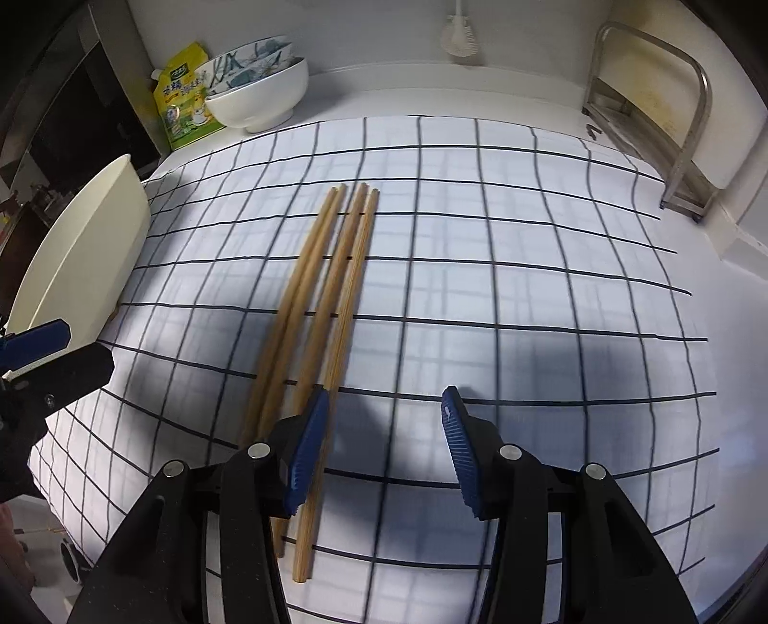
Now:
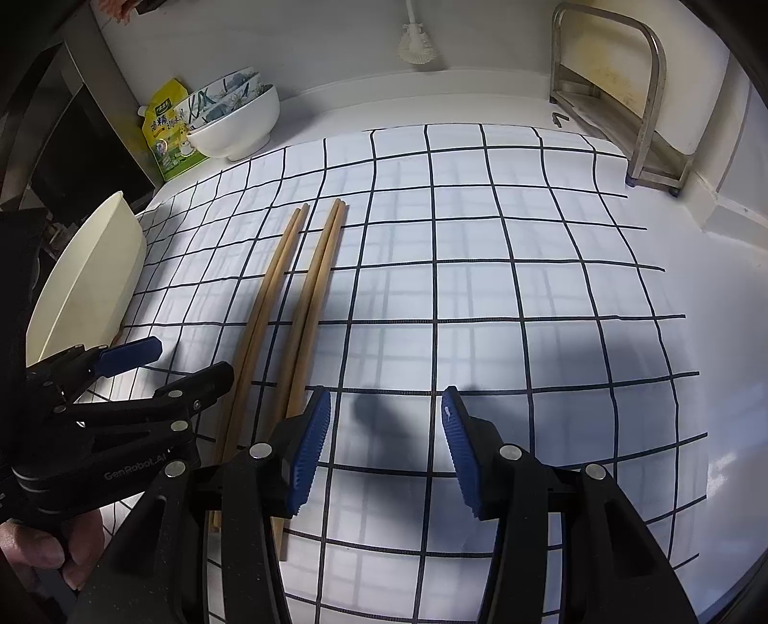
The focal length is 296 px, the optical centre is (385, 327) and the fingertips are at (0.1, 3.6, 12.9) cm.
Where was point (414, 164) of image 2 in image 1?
[462, 157]
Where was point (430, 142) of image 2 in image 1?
[481, 137]
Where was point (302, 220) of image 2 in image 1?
[340, 201]
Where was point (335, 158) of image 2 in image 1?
[376, 139]
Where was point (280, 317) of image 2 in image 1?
[317, 306]
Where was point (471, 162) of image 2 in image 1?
[521, 163]
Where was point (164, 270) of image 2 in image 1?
[171, 243]
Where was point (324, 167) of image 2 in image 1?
[363, 147]
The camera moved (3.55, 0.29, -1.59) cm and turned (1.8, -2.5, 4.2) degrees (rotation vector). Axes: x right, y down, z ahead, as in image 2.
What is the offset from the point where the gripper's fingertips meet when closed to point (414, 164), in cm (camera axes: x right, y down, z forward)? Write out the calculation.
Match in image 1: (462, 157)
Lens distortion: too large to triangulate
Estimated depth: about 21.8 cm
Right of the camera: about 2.4 cm
Down from the camera: about -13.5 cm
Offset = (right, down, depth) - fingertips = (2.4, -13.5, 21.8) - (0.1, 3.6, 12.9) = (2.3, -17.1, 8.9) cm
Between the fingers? no
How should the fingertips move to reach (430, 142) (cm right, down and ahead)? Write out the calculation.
Match in image 1: (481, 137)
Lens distortion: too large to triangulate
Estimated depth: about 20.9 cm
Right of the camera: about 3.7 cm
Down from the camera: about -15.4 cm
Offset = (right, down, depth) - fingertips = (3.7, -15.4, 20.9) - (0.1, 3.6, 12.9) = (3.6, -19.0, 8.0) cm
Between the fingers? no
